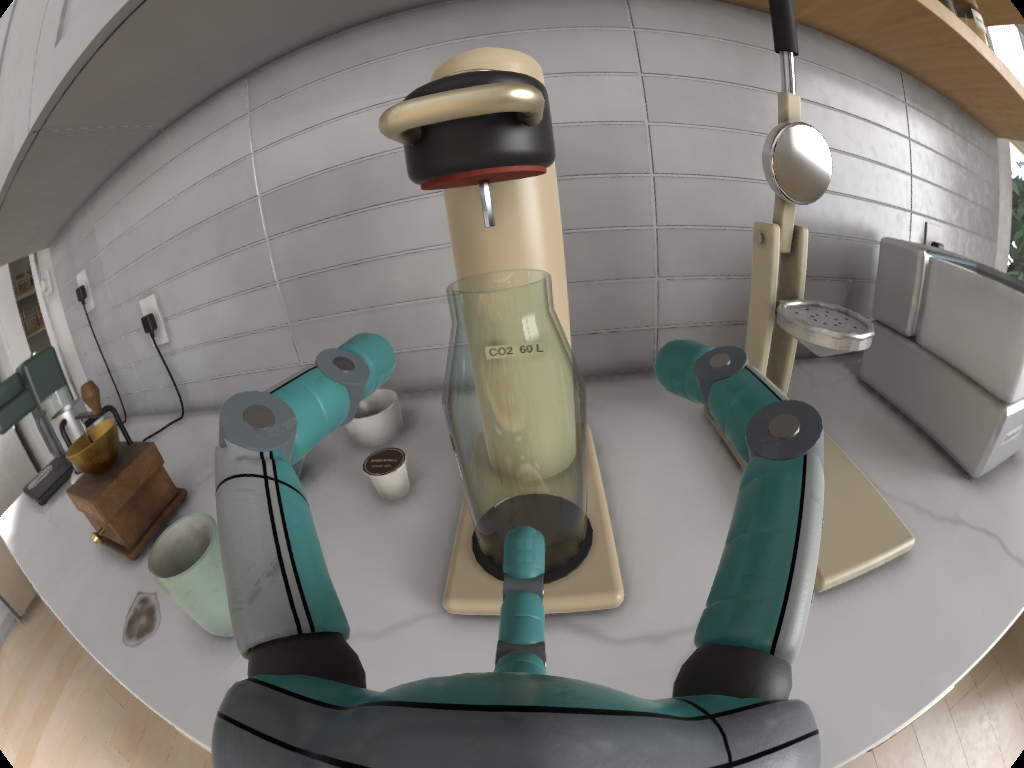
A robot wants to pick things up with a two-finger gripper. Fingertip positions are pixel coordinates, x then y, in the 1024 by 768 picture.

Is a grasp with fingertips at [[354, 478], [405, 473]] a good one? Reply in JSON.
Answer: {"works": false, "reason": "finger_hits_object"}

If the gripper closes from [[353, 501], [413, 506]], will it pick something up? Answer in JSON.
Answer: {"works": false, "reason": "slips"}

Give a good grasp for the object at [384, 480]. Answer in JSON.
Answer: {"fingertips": [[363, 493], [421, 471]]}

